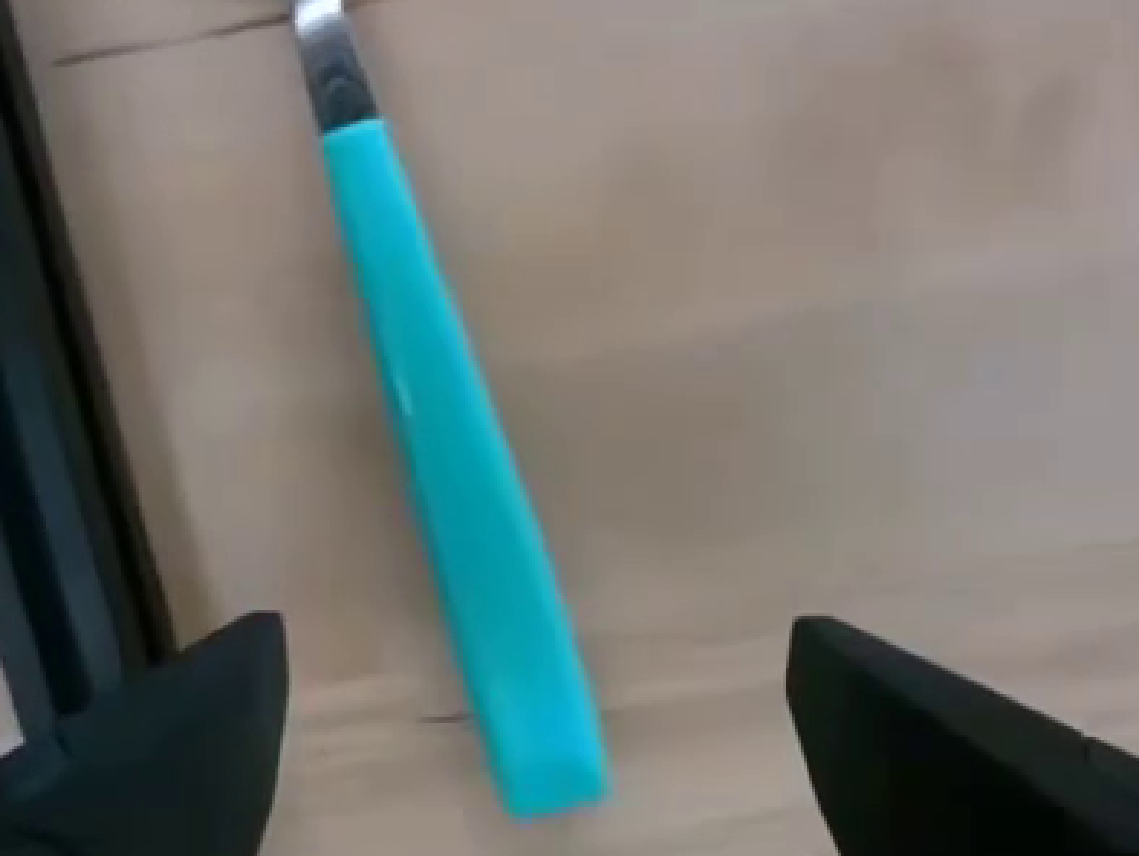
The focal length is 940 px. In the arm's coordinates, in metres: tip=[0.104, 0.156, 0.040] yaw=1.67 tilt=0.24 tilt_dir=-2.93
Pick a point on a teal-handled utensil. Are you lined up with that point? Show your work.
Teal-handled utensil: pixel (458, 539)
Spot straight below the gripper: (541, 598)
Offset right in the picture ≈ -0.013 m
Offset up in the picture ≈ 0.010 m
Picture right, in the arm's axes = (cos(yaw), sin(yaw)) = (cos(1.67), sin(1.67)) = (-0.099, 0.995)
Picture up, in the arm's axes = (-sin(yaw), cos(yaw)) = (-0.995, -0.099)
Move = offset right × picture right + offset up × picture up = -0.013 × (-0.099, 0.995) + 0.010 × (-0.995, -0.099) = (-0.009, -0.014) m
Target = tip + move = (0.104, 0.156) + (-0.009, -0.014) = (0.095, 0.142) m
Length of the move = √((-0.009)² + (-0.014)²) = 0.017 m
Lined up (within 0.02 m)? 0.017 < 0.02, so yes
